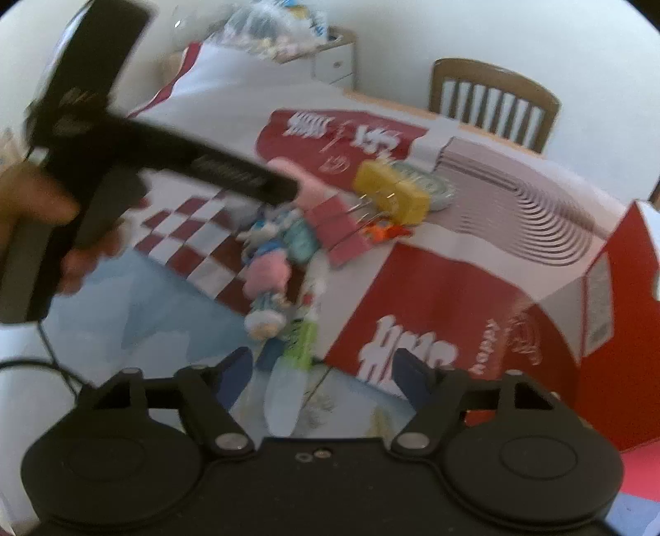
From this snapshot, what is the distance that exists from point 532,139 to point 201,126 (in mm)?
1038

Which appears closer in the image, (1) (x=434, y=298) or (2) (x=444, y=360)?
(2) (x=444, y=360)

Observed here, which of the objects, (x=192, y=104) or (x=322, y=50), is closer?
(x=192, y=104)

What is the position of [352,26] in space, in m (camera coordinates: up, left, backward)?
(0.957, -0.111, -0.850)

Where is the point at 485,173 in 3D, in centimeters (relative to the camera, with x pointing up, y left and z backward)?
(13.1, -19.6, -31.9)

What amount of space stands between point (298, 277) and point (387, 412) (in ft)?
0.41

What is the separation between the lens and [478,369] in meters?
0.19

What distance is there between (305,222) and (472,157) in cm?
26.1

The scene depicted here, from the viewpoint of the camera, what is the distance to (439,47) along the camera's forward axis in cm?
77.0

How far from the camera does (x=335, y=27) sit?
34.27 inches

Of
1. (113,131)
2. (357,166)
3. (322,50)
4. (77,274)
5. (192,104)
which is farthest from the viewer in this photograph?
(322,50)

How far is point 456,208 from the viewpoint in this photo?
0.951 feet

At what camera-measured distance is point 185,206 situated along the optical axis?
0.31 m

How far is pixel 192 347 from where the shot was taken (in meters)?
0.21

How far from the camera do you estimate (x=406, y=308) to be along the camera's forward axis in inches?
8.83

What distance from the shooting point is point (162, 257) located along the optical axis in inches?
10.22

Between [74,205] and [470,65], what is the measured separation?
1085 mm
